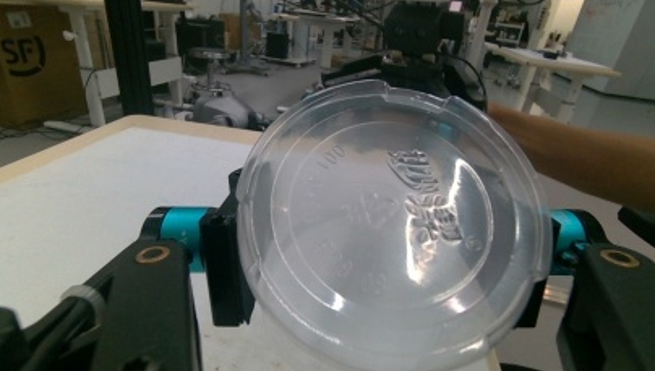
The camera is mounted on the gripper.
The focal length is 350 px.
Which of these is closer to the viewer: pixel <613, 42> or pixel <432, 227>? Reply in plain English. Looks like pixel <432, 227>.
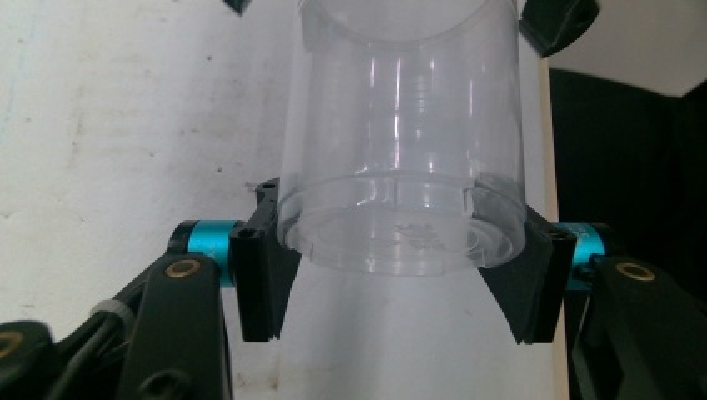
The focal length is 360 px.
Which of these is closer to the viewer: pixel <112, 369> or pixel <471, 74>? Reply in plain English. Looks like pixel <112, 369>.
